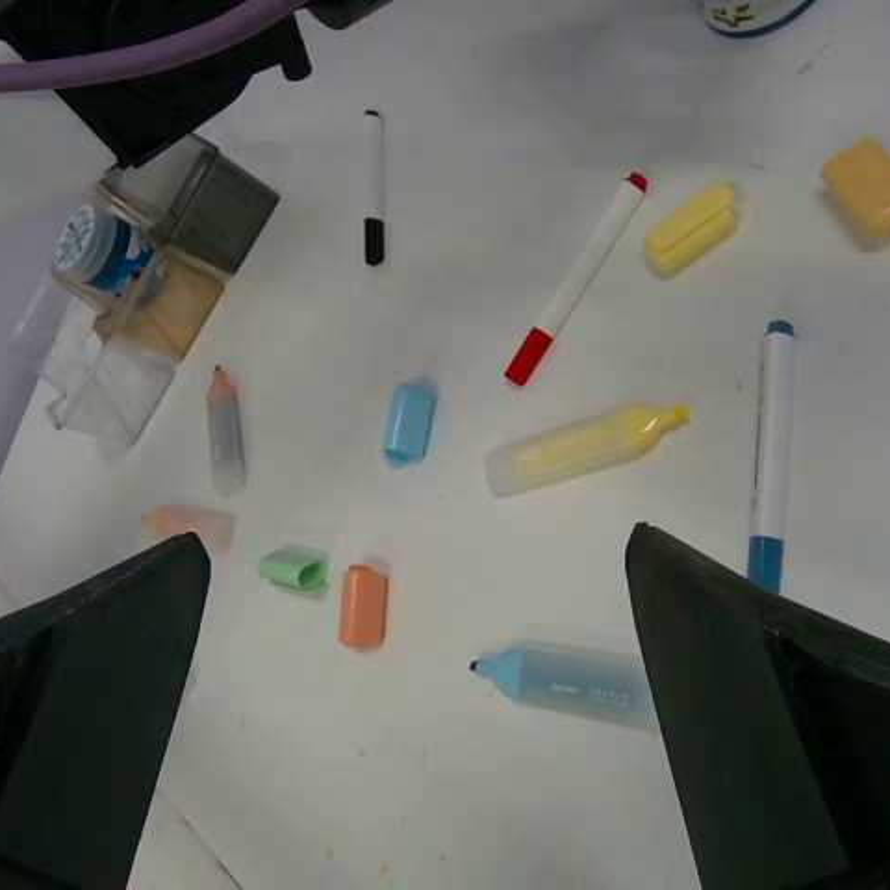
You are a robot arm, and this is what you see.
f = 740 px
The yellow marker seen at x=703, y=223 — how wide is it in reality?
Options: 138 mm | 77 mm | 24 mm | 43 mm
24 mm
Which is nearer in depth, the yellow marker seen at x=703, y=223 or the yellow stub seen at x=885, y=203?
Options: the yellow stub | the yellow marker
the yellow stub
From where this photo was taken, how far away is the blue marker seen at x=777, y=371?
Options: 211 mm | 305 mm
305 mm
